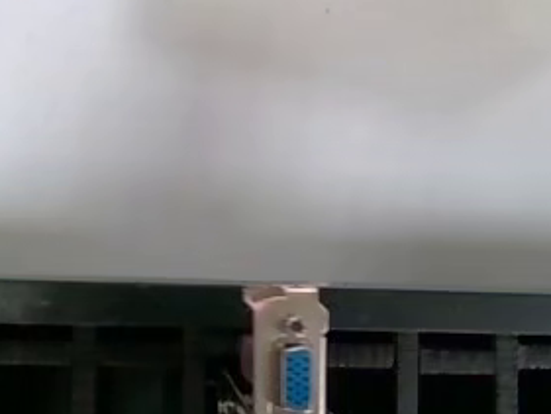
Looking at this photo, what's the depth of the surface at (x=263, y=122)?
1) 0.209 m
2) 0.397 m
2
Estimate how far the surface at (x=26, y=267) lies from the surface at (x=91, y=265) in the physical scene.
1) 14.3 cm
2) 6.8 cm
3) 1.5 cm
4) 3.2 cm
4
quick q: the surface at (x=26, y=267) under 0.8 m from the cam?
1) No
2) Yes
2
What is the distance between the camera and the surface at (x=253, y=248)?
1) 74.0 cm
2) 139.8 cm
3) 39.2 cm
3
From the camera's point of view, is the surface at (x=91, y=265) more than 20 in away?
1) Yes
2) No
2
